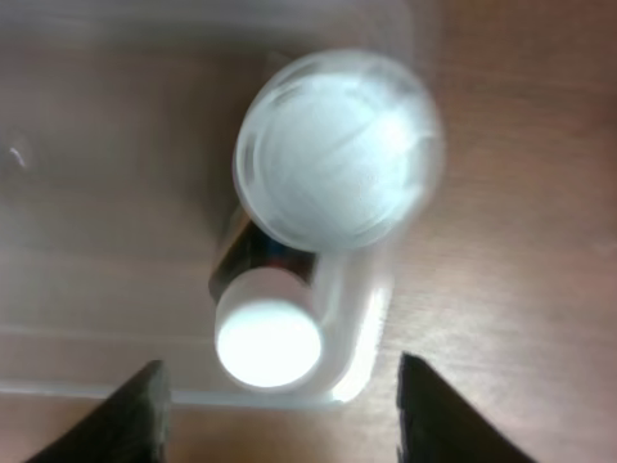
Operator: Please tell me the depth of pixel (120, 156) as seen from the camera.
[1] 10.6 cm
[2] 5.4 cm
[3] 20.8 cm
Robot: 3
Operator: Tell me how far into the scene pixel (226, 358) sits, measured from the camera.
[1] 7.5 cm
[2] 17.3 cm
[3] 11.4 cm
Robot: 3
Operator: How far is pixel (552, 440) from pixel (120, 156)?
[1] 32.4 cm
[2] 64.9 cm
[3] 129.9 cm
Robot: 1
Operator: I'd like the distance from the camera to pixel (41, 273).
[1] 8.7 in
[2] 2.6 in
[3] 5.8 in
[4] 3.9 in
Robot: 1
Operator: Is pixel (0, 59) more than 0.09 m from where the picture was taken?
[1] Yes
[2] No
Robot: 1
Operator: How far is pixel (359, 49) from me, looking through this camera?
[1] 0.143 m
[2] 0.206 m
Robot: 2
